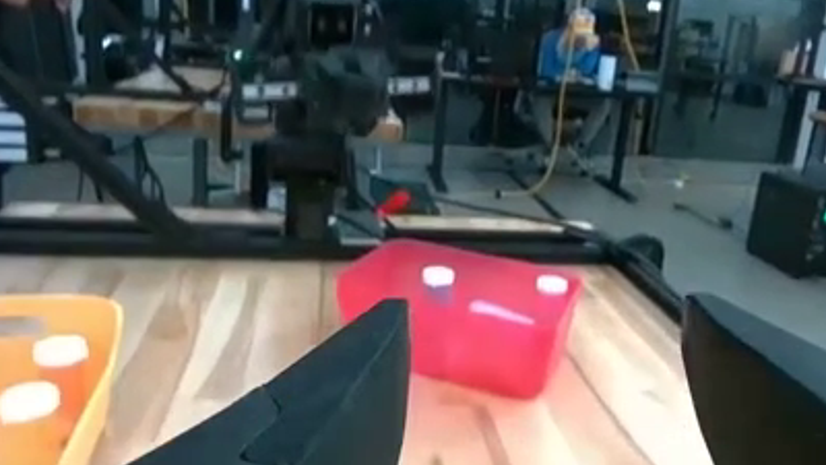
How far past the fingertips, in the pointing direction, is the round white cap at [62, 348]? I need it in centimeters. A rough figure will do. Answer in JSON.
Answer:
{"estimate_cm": 25}
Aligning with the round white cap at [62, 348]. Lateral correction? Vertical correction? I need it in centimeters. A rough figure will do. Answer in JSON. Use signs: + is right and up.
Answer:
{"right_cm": -27, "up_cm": -16}
